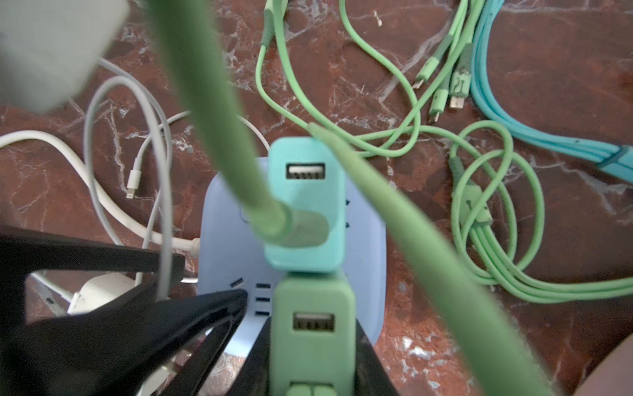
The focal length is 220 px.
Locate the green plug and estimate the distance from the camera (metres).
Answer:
(313, 350), 0.065 metres

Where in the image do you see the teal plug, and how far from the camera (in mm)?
(308,256), 69 mm

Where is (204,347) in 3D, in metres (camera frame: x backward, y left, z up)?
(-0.093, 0.043, -0.058)

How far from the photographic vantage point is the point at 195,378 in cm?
8.4

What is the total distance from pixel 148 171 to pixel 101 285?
0.07 meters

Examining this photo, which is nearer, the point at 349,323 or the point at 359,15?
the point at 349,323

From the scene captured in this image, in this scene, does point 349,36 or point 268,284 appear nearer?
point 268,284

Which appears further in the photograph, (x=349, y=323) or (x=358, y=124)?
(x=358, y=124)

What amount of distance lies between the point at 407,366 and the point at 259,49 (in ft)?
0.73

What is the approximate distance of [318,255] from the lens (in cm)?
6.9

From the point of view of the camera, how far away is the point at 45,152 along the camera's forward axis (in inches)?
6.89

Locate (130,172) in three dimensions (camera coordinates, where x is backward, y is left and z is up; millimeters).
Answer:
(-159, 127, 18)

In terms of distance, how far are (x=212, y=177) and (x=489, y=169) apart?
17.7 cm

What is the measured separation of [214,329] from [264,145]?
107 mm

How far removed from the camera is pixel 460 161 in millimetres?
136

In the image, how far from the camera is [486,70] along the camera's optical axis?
13.8 centimetres

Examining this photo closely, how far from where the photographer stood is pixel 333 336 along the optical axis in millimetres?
64

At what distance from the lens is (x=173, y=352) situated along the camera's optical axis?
6.2 centimetres

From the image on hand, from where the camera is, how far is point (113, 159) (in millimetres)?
168
